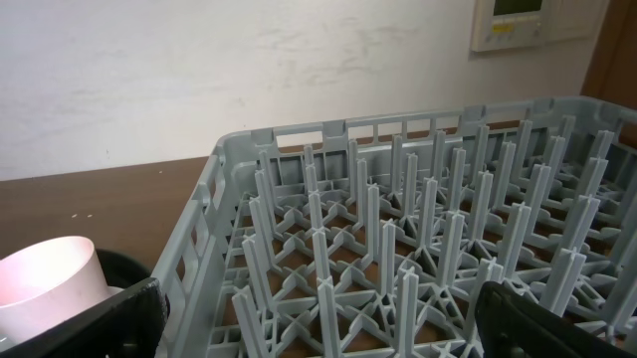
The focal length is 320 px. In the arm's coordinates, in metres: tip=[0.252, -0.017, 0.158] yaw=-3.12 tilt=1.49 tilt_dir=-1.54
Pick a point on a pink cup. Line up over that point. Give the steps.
Pink cup: pixel (45, 301)
Where the gripper would land: below the picture
Offset right in the picture ≈ -0.197 m
Offset up in the picture ≈ 0.084 m
Picture right, in the arm's axes = (cos(yaw), sin(yaw)) = (cos(-3.12), sin(-3.12)) = (-1.000, -0.022)
Picture up, in the arm's axes = (-sin(yaw), cos(yaw)) = (0.022, -1.000)
Move = offset right · picture right + offset up · picture up = -0.197 · (-1.000, -0.022) + 0.084 · (0.022, -1.000) = (0.199, -0.080) m
New position = tip + move = (0.252, -0.017) + (0.199, -0.080) = (0.451, -0.097) m
Length of the move = √(0.199² + (-0.080)²) = 0.214 m
Already lined up (within 0.02 m)? 0.214 ≥ 0.02, so no
